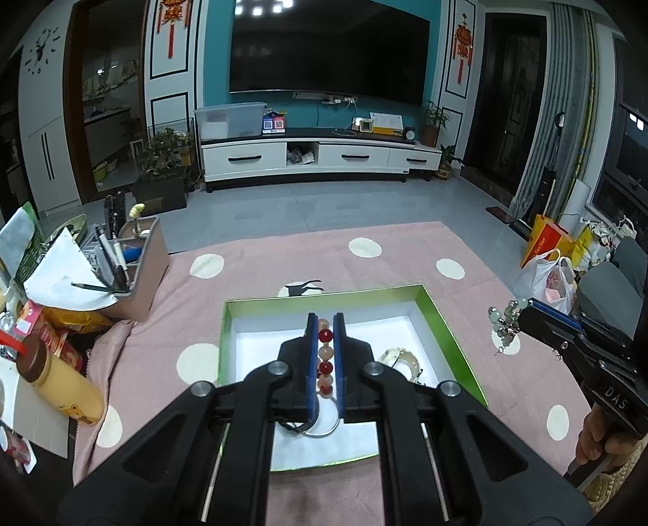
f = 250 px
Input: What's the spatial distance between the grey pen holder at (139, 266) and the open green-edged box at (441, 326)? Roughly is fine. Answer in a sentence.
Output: As the crow flies, the grey pen holder at (139, 266) to the open green-edged box at (441, 326) is 0.45 m.
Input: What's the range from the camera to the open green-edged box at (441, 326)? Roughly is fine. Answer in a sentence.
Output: Looking through the camera, the open green-edged box at (441, 326) is about 0.29 m away.
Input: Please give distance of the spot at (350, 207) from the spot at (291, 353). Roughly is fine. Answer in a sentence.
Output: Measured in 3D, the distance from the spot at (350, 207) to the spot at (291, 353) is 1.60 m.
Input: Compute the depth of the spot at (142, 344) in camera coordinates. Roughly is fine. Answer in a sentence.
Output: The estimated depth of the spot at (142, 344) from the camera is 0.29 m.
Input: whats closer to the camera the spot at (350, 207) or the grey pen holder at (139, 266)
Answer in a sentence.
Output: Of the two, the spot at (350, 207) and the grey pen holder at (139, 266), the one nearest the camera is the grey pen holder at (139, 266).
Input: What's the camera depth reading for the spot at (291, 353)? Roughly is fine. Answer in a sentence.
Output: The camera is separated from the spot at (291, 353) by 0.09 m.
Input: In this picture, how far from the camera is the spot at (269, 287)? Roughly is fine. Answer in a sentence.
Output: The spot at (269, 287) has a depth from the camera of 0.42 m.
